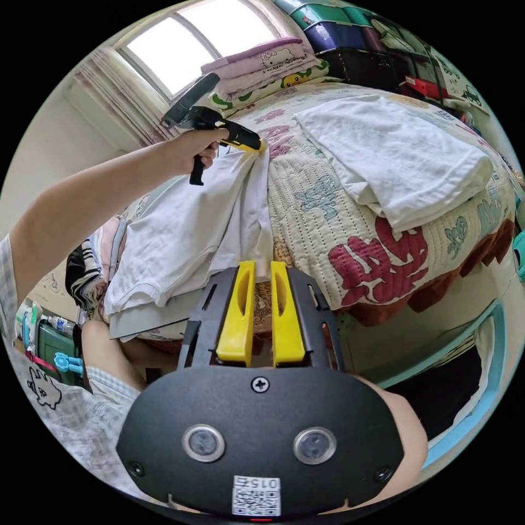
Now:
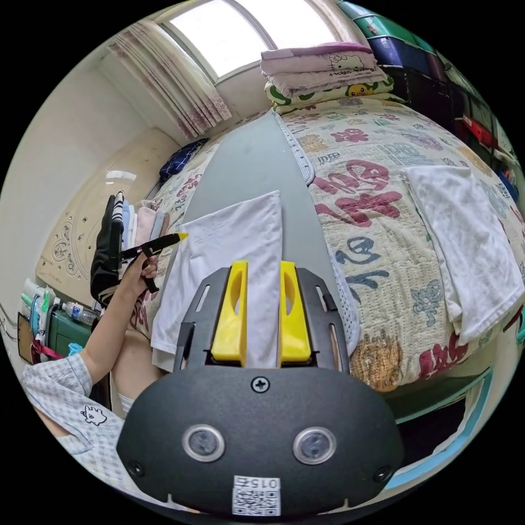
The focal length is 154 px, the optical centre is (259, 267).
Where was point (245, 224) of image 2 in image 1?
[169, 200]
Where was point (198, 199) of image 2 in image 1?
[150, 200]
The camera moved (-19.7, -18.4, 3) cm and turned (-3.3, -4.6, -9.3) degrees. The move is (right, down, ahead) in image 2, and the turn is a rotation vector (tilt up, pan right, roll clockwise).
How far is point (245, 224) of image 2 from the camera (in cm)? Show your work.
In image 1: (169, 200)
Lens distortion: too large to triangulate
Depth by eye ≈ 44.5 cm
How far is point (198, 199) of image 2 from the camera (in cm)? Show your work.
In image 1: (150, 200)
Lens distortion: too large to triangulate
Depth by eye ≈ 71.7 cm
